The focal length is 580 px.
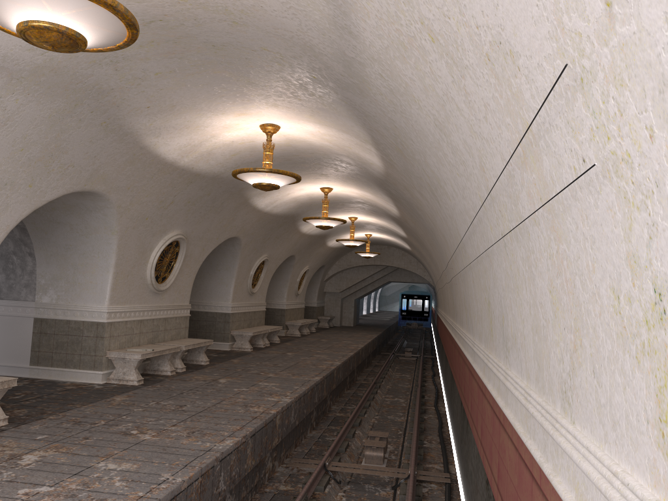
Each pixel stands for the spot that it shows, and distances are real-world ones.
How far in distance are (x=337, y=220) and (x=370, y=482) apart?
19.2 ft

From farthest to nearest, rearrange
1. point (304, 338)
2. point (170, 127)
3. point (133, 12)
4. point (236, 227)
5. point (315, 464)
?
point (304, 338)
point (236, 227)
point (315, 464)
point (170, 127)
point (133, 12)

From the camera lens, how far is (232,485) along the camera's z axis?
6.10 m

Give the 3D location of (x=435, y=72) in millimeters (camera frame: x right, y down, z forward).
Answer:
(531, -933, 3026)

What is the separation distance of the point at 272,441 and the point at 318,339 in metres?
12.5

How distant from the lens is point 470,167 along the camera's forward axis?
3.44m

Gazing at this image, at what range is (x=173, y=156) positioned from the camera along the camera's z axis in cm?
867

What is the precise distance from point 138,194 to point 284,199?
5.12 meters

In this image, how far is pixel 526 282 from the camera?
262 centimetres

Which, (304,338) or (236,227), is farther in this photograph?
(304,338)

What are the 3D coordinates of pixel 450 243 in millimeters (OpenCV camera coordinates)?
(1460, -86, 7252)

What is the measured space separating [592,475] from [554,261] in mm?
709

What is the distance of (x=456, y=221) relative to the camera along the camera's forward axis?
5423mm

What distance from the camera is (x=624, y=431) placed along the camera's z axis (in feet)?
4.66

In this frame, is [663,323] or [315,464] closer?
[663,323]

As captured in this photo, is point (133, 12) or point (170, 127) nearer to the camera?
point (133, 12)

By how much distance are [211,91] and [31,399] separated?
474cm

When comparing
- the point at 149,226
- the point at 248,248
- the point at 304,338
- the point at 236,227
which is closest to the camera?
the point at 149,226

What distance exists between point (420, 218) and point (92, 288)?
562cm

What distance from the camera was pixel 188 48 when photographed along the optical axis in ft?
19.1

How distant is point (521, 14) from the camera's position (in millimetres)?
1587

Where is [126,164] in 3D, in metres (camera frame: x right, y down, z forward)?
(-2.88, -1.19, 8.04)

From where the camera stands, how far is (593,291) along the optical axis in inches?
62.6
